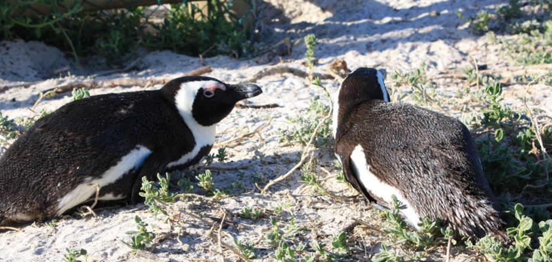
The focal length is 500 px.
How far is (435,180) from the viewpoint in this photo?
210cm

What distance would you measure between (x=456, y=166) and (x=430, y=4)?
4.08m

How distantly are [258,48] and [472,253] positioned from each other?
3.29 meters

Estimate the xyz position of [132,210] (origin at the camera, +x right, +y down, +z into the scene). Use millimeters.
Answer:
(-707, 389, 2448)

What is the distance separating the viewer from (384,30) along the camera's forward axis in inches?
210

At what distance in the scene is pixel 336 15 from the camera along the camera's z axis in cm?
591

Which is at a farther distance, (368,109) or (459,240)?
(368,109)

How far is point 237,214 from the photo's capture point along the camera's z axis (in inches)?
93.9

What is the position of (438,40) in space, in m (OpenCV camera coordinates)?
(1.59, -0.89, 4.97)

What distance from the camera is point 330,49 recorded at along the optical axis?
5.07 metres

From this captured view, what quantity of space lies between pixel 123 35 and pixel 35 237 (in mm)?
2953

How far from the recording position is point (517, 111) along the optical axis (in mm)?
3347

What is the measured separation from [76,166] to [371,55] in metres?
3.21

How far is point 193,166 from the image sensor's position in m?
2.77

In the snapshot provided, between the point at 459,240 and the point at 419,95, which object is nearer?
the point at 459,240

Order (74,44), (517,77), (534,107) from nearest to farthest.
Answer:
(534,107), (517,77), (74,44)

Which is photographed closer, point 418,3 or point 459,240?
point 459,240

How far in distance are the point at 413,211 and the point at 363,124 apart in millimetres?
545

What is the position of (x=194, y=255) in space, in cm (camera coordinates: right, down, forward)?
(-34, 52, 209)

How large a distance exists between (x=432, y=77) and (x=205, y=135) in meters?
2.29

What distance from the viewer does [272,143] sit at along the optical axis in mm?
3282

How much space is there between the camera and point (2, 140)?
3.06m

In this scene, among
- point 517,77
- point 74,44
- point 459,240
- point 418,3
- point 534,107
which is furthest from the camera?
point 418,3
